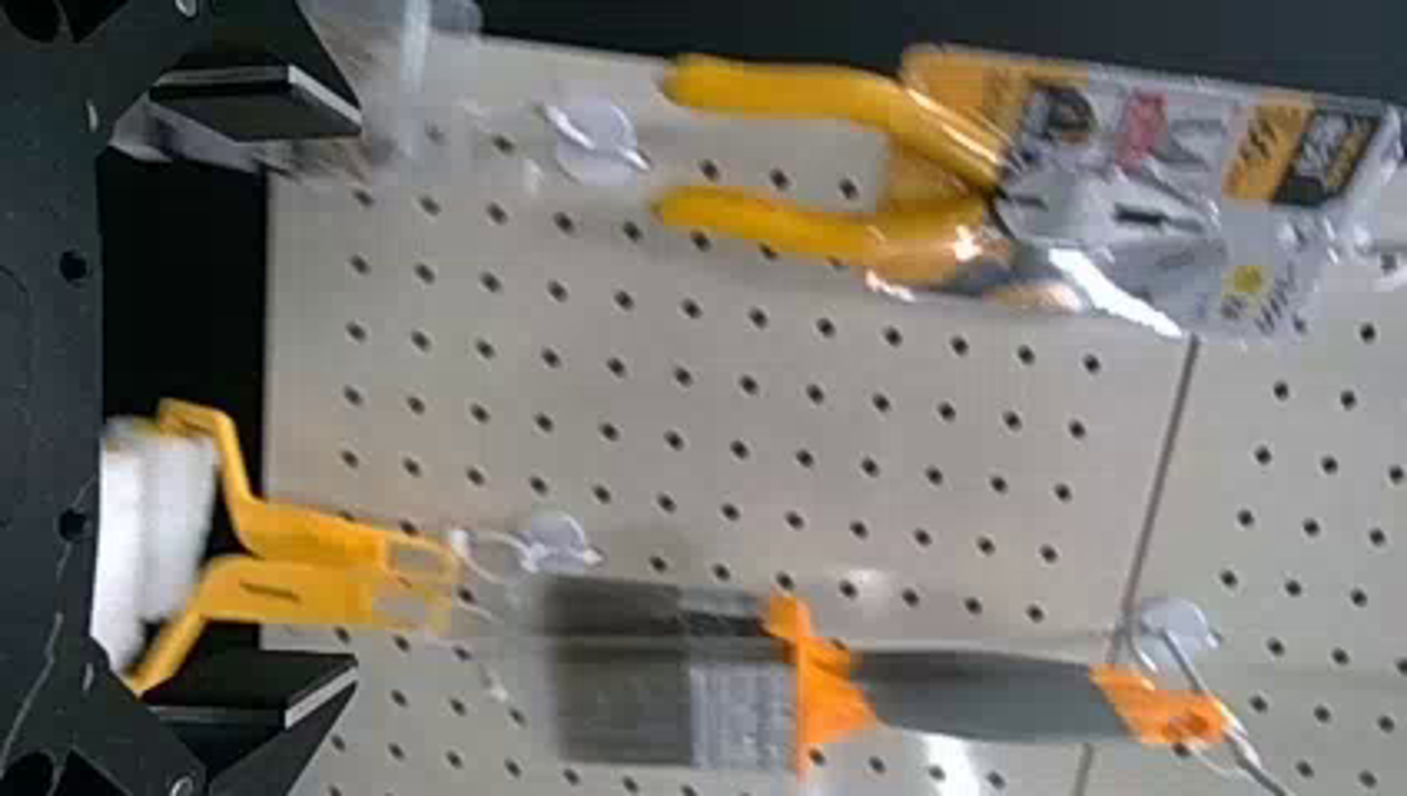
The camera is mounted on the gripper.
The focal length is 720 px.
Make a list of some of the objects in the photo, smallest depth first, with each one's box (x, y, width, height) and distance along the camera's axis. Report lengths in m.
yellow handled pliers: [654, 56, 355, 229]; 0.214 m
metal pegboard hook: [538, 100, 112, 86]; 0.298 m
metal pegboard hook: [1118, 597, 176, 199]; 0.324 m
metal pegboard hook: [448, 511, 156, 73]; 0.326 m

